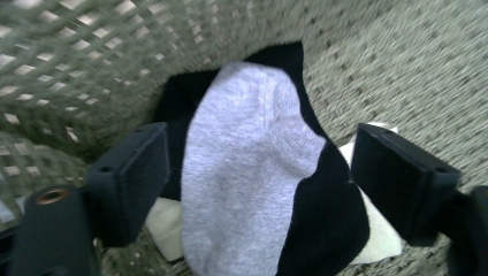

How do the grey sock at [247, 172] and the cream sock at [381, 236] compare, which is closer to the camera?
grey sock
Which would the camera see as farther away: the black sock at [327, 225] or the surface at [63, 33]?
black sock at [327, 225]
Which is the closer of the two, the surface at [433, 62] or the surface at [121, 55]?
surface at [121, 55]
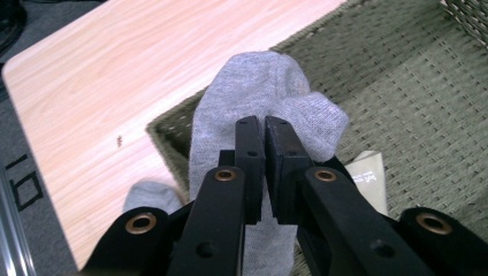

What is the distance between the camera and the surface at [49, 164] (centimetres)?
33.1
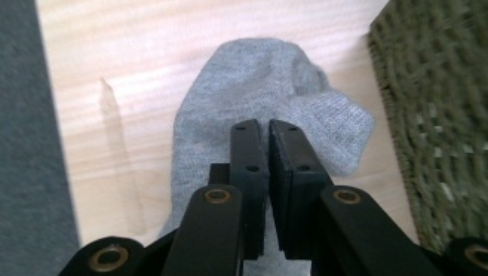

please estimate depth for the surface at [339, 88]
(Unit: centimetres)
18.3
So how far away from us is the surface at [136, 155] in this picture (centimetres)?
17.9
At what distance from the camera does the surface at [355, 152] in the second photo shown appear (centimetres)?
29.2
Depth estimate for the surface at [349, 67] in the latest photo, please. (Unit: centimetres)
18.5
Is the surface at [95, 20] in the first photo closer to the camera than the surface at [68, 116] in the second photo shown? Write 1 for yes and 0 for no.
1
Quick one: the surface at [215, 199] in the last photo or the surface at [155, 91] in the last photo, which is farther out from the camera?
surface at [155, 91] in the last photo
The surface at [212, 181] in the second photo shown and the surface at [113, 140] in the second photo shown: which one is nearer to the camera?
surface at [212, 181] in the second photo shown
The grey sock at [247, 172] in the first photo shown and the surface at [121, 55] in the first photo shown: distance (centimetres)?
9.2
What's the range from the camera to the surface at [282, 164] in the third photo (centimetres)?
9.0
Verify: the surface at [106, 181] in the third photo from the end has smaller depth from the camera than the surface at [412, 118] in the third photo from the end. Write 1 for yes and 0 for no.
1
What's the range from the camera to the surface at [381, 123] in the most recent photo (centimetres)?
18.0
